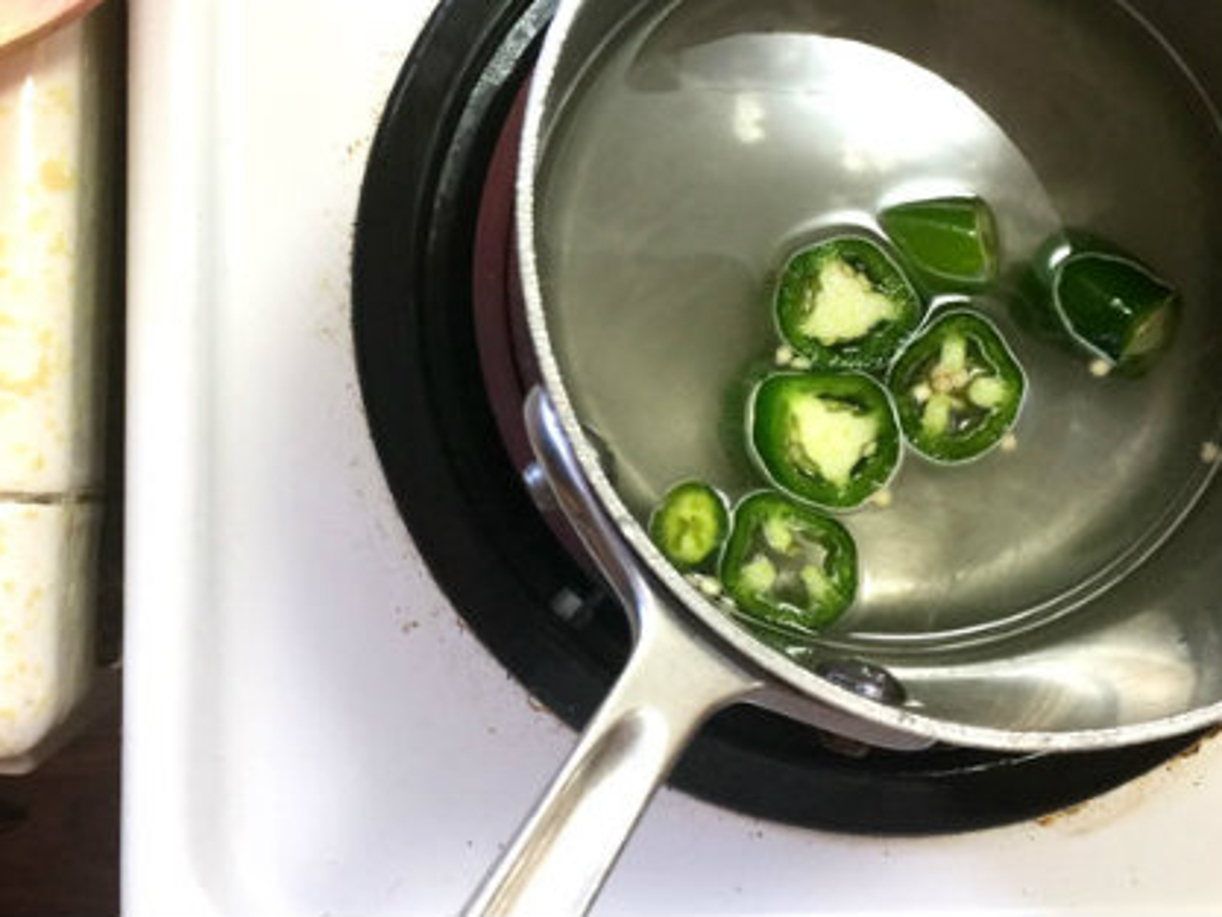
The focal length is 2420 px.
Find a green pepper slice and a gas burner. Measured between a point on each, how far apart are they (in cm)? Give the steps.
Green pepper slice: at (824, 435), depth ≈ 46.6 cm
Gas burner: at (484, 379), depth ≈ 46.3 cm
Difference across the image ≈ 6.7 cm
Depth difference = 46.6 − 46.3 = 0.3 cm
Total distance = √(difference across the image² + depth difference²) = √(6.7² + 0.3²) = 6.7 cm
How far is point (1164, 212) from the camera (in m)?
0.494
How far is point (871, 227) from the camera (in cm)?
48.2
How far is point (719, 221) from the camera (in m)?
0.479
